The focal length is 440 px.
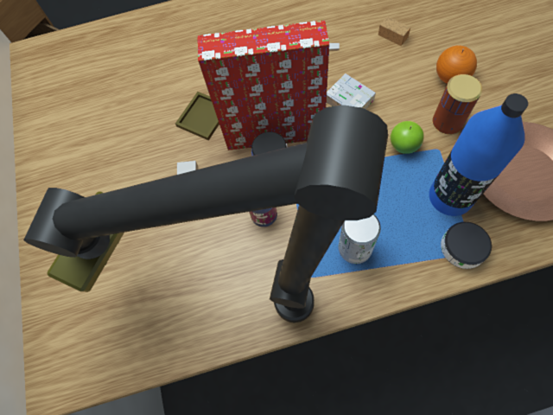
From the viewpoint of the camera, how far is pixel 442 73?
0.964 m

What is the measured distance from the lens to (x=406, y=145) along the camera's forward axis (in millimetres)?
894

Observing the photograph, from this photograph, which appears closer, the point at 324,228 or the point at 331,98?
the point at 324,228

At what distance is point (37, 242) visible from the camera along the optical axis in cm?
47.2

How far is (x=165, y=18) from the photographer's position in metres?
1.148

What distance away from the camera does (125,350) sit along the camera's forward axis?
2.690ft

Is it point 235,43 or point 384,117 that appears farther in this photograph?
point 384,117

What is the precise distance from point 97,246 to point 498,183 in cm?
76.4

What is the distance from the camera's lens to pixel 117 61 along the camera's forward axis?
1.101 meters

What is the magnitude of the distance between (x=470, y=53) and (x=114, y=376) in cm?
96.7

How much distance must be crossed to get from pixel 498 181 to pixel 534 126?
15.1 cm

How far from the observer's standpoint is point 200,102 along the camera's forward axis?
3.378ft

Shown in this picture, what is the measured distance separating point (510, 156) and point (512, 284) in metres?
1.117

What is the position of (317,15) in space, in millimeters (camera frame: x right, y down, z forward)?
(104, -485, 1114)

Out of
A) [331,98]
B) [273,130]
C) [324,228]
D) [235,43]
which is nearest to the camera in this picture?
[324,228]

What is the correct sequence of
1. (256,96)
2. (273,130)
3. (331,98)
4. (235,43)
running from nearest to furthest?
(235,43) → (256,96) → (273,130) → (331,98)

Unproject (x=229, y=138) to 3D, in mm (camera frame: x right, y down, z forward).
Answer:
(-100, -146, 933)

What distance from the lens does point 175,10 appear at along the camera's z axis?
1156 millimetres

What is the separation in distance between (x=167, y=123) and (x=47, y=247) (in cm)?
58.1

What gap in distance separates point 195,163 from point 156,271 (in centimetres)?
23.9

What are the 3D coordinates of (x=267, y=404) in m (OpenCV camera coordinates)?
(-0.031, 0.670, 1.498)

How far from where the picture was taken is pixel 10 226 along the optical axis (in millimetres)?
912

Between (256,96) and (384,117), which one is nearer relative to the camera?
(256,96)
